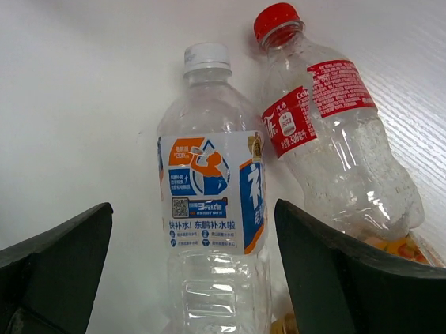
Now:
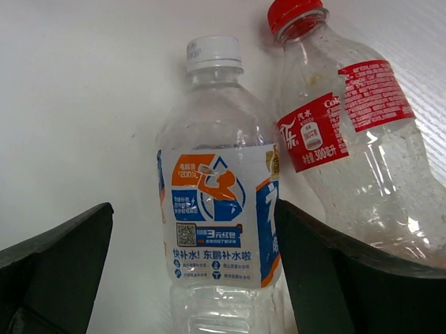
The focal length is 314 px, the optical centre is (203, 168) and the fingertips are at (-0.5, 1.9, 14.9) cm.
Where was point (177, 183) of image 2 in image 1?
[173, 163]
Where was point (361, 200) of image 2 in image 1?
[329, 177]
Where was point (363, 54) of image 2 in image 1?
[330, 55]
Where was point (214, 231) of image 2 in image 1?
[204, 204]
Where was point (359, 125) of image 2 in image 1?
[324, 112]
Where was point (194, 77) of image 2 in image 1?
[190, 78]
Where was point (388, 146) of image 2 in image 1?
[349, 129]
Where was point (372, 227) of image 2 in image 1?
[339, 201]
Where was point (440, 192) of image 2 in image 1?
[395, 168]
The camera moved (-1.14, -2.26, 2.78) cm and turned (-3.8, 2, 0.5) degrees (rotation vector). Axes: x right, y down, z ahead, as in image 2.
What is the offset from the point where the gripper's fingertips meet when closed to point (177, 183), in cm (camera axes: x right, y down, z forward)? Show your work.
Same point in image 1: (173, 163)
Lens distortion: small
With the camera's turn undone = (173, 163) rotated by (3.8, -2, -0.5) degrees = (162, 142)
Shift in y = 142 - 183 = -41 px
Pixels from centre = 142 - 168 = -26 px
Depth = (focal length * move down - pixels from centre * move ahead) / shift = (314 * (-2.26) - (-26) * 2.78) / (-41) = (-709.64 - (-72.28)) / (-41) = -637.36 / (-41) = 15.5 cm
Right of the camera = (x - centre x) * depth / focal length = (177 - 203) * 15.5 / 314 = -1.3 cm
Down from the camera = (y - centre y) * depth / focal length = (183 - 168) * 15.5 / 314 = 0.7 cm
Offset = (right, down, depth) - fingertips = (-1.3, 0.7, 15.5) - (-0.5, 1.9, 14.9) = (-0.8, -1.2, 0.6) cm
Would the fingertips close on that exact spot? maybe
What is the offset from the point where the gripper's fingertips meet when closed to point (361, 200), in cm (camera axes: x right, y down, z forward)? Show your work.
Same point in image 1: (329, 177)
Lens distortion: small
With the camera's turn undone = (329, 177) rotated by (3.8, -2, -0.5) degrees = (316, 155)
Shift in x = 316 - 361 = -45 px
Pixels from centre = 316 - 203 = 113 px
Depth = (focal length * move right - pixels from centre * move ahead) / shift = (314 * (-1.14) - 113 * 2.78) / (-45) = (-357.96 - 314.14) / (-45) = -672.1 / (-45) = 14.9 cm
Right of the camera = (x - centre x) * depth / focal length = (361 - 203) * 14.9 / 314 = 7.5 cm
Down from the camera = (y - centre y) * depth / focal length = (200 - 168) * 14.9 / 314 = 1.5 cm
Offset = (right, down, depth) - fingertips = (7.5, 1.5, 14.9) - (-0.5, 1.9, 14.9) = (8.0, -0.4, 0.0) cm
Would the fingertips close on that exact spot? no
